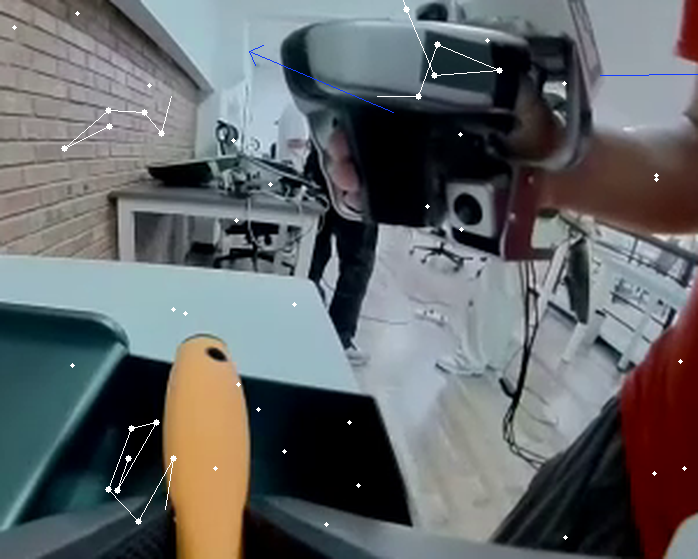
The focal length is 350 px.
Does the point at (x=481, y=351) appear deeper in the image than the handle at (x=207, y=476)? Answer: Yes
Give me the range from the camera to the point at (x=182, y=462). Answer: 0.09 m
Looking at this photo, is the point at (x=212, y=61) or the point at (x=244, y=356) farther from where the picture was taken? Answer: The point at (x=212, y=61)
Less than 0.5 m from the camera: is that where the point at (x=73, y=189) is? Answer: No
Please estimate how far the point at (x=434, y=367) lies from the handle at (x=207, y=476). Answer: 1.97 m
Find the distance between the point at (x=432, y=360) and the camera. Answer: 2.01 m
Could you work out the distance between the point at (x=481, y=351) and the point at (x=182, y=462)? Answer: 2.04 m
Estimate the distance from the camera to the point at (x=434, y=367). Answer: 1.95 m
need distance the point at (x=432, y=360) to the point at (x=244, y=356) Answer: 1.85 m
